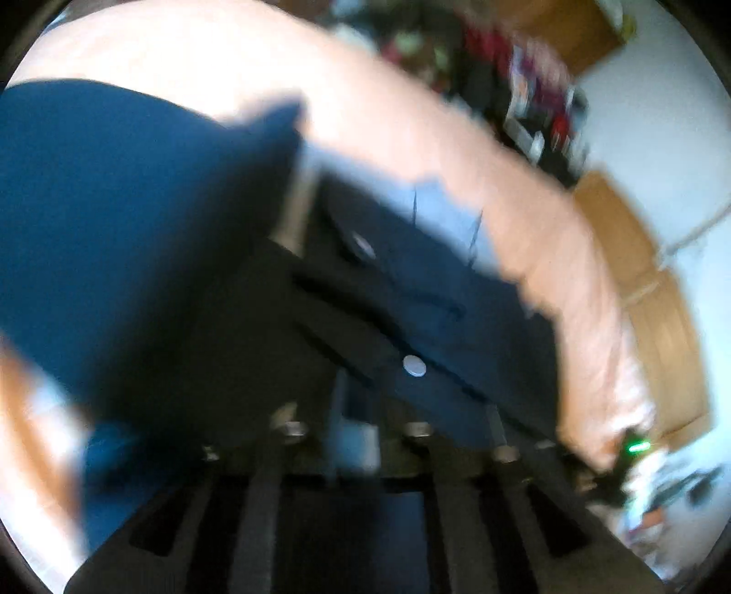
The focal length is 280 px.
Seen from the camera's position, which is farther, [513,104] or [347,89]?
[513,104]

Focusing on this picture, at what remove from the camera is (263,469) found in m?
0.063

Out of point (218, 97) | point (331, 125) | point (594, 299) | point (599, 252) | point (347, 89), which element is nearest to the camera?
point (218, 97)

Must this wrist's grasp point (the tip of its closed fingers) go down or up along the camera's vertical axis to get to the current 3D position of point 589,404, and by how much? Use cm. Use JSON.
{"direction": "down", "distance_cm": 19.5}

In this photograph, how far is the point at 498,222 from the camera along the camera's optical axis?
0.511 m

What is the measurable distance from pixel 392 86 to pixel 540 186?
2.894ft

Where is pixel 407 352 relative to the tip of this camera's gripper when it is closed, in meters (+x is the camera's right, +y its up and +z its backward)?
(0.030, 0.003, -0.053)

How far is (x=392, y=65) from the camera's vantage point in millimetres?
1040

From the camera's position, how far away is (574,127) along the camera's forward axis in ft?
3.845

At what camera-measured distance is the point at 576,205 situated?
1203 millimetres

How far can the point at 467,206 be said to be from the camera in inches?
17.24

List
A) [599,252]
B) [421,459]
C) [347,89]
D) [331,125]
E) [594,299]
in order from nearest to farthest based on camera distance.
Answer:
[421,459] → [331,125] → [347,89] → [594,299] → [599,252]

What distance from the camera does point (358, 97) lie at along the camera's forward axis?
0.414 meters

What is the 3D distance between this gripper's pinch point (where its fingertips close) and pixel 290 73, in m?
0.440

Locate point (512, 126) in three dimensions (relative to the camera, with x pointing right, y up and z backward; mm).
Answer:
(766, 901, -1096)

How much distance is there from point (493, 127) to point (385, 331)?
1.506 m

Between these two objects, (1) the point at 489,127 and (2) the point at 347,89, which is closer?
(2) the point at 347,89

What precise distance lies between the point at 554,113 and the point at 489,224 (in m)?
1.506

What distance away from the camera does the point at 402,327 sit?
18.8cm

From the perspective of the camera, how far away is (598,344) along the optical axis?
611mm

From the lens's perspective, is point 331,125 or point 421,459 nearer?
point 421,459

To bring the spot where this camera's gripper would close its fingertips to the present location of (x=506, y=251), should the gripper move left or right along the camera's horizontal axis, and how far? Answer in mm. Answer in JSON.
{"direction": "right", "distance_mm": 261}

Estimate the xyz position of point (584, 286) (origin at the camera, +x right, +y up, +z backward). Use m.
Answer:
(0.709, 0.054, -0.704)

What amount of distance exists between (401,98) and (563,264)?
0.651 meters

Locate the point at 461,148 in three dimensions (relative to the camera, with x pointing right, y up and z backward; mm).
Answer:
(273, 426, -667)

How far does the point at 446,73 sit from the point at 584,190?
1021mm

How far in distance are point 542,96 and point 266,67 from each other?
1695mm
